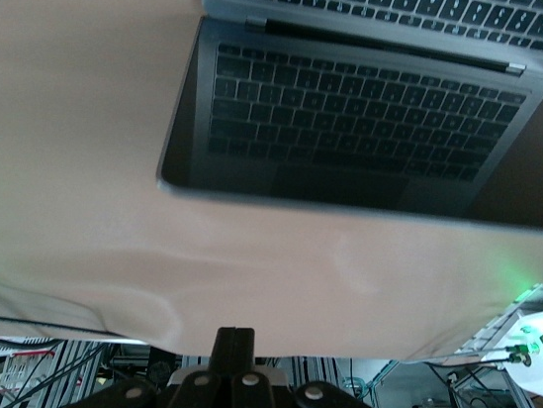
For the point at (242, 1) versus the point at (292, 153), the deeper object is the point at (292, 153).
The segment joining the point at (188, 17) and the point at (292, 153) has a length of 15.1 centimeters.
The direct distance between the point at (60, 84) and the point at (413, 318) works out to 57.6 centimeters.
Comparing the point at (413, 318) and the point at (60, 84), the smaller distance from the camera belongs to the point at (60, 84).
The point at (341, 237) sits 46.6 centimeters from the camera.
